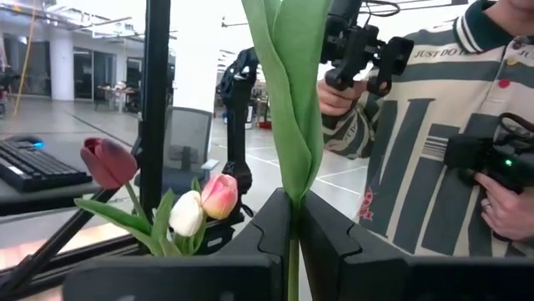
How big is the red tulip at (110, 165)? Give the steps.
Actual size ≈ 4.8 cm
Edges: (84, 142), (128, 181)
Size in pixels = √((128 - 84)² + (181 - 142)²) = 59 px
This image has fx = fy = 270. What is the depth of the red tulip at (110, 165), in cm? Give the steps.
Depth = focal length · actual size / size in pixels = 270 · 4.8 / 59 = 22.0 cm
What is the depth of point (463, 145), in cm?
48.5
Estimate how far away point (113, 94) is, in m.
4.486
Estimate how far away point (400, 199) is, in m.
0.578
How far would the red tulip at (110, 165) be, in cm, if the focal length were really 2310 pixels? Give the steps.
Depth = focal length · actual size / size in pixels = 2310 · 4.8 / 59 = 187.9 cm
